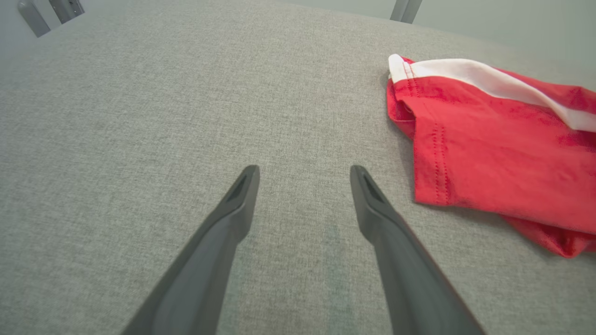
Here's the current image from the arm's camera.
3D dist the spot at 249,178 to the spot at 162,150	7.8 cm
camera-to-spot at 249,178 distance	9.8 cm
Distance (the spot at 171,12, the spot at 69,157)	21.3 cm
distant one of the spot at 137,185, the spot at 171,12	the spot at 171,12
estimated depth of the spot at 162,150	14.2 cm
camera distance difference the spot at 234,73 vs the spot at 197,214	6.9 cm
